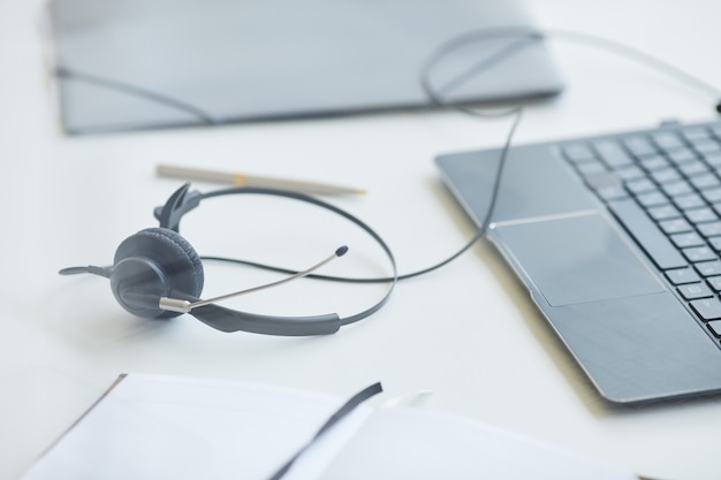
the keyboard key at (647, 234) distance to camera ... 81 centimeters
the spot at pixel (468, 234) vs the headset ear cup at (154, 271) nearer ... the headset ear cup at (154, 271)
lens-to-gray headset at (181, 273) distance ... 73 centimeters
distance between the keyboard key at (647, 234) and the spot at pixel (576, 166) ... 9 centimeters
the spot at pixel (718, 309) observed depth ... 74 centimeters
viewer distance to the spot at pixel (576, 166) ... 88 centimeters
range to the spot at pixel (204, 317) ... 73 centimeters
